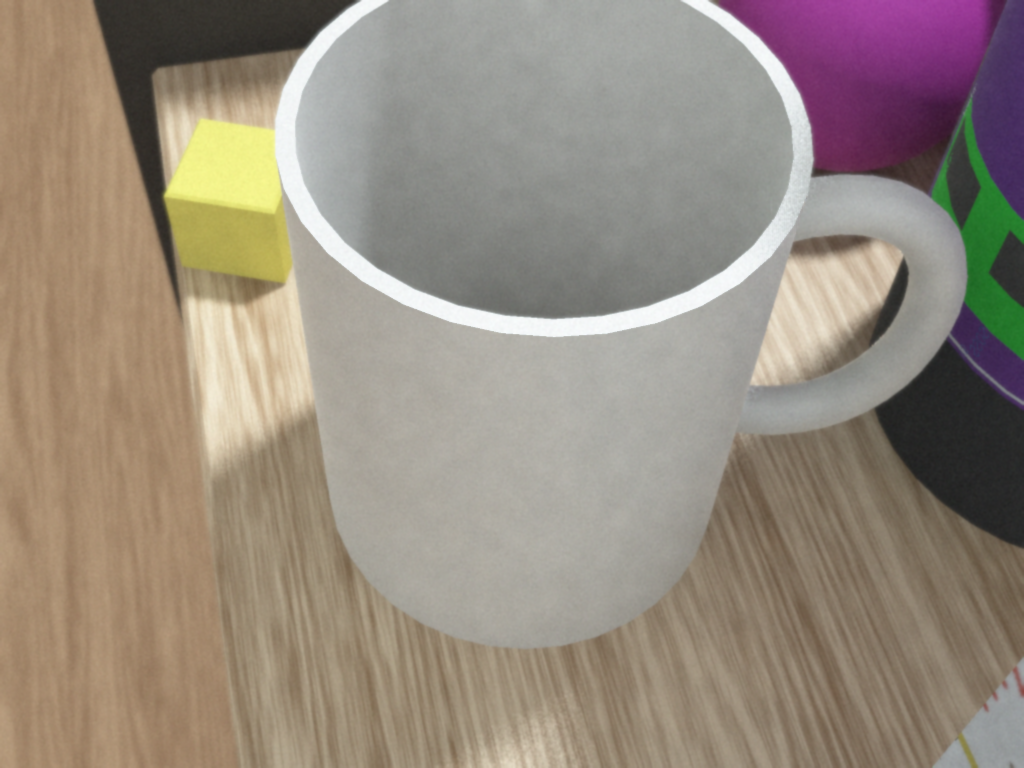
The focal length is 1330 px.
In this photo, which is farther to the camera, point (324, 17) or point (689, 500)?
point (324, 17)

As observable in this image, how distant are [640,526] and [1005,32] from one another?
0.11 metres

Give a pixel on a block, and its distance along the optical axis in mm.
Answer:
(230, 203), 296 mm

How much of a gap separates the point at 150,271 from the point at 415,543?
105.0 cm

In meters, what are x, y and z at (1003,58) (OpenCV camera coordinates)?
(0.084, -0.056, 0.228)

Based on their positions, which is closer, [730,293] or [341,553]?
[730,293]

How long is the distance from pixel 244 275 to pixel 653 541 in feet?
0.42

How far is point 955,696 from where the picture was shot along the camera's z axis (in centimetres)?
26.1

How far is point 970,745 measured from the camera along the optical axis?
101mm

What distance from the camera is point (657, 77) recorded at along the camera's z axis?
0.24m

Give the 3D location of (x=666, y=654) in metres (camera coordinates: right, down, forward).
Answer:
(0.031, 0.054, 0.264)

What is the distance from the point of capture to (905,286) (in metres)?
0.28

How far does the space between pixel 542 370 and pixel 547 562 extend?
0.189 feet

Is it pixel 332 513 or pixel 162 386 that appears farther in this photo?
pixel 162 386

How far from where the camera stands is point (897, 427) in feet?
0.95

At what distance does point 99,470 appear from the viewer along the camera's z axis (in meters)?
1.11

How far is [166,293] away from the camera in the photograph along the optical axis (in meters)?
1.22

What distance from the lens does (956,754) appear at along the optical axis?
103mm
